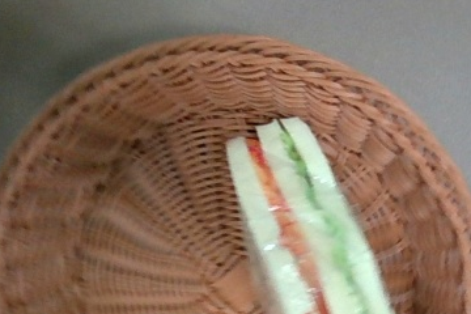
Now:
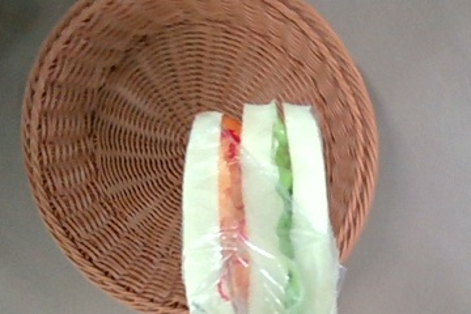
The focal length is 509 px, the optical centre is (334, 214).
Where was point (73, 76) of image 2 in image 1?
[44, 207]
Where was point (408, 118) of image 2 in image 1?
out of view
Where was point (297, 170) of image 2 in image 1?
moved
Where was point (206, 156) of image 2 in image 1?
moved
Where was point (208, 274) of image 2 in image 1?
moved
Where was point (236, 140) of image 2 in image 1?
moved
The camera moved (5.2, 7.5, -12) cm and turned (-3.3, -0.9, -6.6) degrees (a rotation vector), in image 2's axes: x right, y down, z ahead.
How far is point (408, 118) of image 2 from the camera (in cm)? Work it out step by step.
In image 1: out of view, so can't triangulate
Depth by eye: about 44.2 cm
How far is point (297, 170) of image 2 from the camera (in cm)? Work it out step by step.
In image 1: it moved, so can't triangulate
Depth by eye: about 14.4 cm
